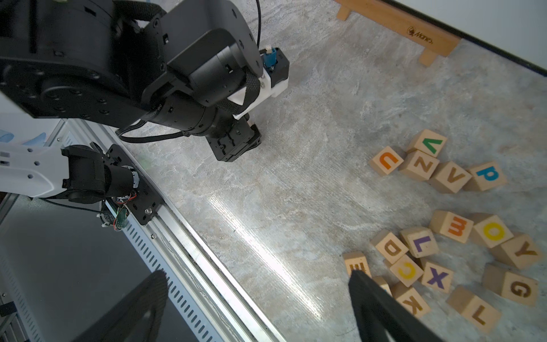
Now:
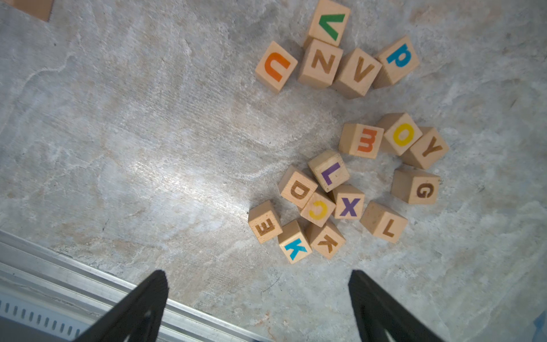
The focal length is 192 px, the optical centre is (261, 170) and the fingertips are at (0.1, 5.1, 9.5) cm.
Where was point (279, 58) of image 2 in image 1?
[391, 156]
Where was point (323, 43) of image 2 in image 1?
[424, 154]
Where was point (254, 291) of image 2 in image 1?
[329, 331]
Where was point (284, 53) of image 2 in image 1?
[395, 154]
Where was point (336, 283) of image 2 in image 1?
out of view
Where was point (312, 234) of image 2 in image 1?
[398, 292]
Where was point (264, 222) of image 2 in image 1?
[358, 264]
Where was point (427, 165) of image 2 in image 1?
[522, 266]
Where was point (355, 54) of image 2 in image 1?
[449, 164]
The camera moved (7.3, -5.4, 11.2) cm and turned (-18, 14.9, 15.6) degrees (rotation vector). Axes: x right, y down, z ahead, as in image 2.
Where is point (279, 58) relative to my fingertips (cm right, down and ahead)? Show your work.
Same point in image 1: (391, 156)
Lens distortion: small
With the camera's turn undone = (391, 156) rotated by (18, -14.9, -15.6) degrees = (321, 70)
Shift in x = 321 − 279 = 42 px
Pixels from centre = 321 − 261 = 60 px
Depth = (focal length × move right − pixels from centre × move ahead) / shift = (192 × 7.3 − 60 × 11.2) / 42 = (1401.6 − 672) / 42 = 729.6 / 42 = 17.4 cm
Right of the camera ≈ 1.6 cm
Down from the camera ≈ -9.6 cm
Offset = (right, down, depth) − fingertips = (1.6, -9.6, 17.4) − (0.1, 5.1, 9.5) = (1.5, -14.7, 7.9) cm
Is that point where the fingertips would close? no
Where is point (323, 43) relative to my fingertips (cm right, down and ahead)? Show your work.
Same point in image 1: (424, 154)
Lens distortion: small
With the camera's turn undone = (424, 154) rotated by (18, -14.9, -15.6) degrees = (347, 62)
Shift in x = 347 − 323 = 24 px
Pixels from centre = 347 − 261 = 86 px
Depth = (focal length × move right − pixels from centre × move ahead) / shift = (192 × 7.3 − 86 × 11.2) / 24 = (1401.6 − 963.2) / 24 = 438.4 / 24 = 18.3 cm
Right of the camera ≈ 5.9 cm
Down from the camera ≈ -11.4 cm
Offset = (right, down, depth) − fingertips = (5.9, -11.4, 18.3) − (0.1, 5.1, 9.5) = (5.8, -16.5, 8.8) cm
Is that point where the fingertips would close? no
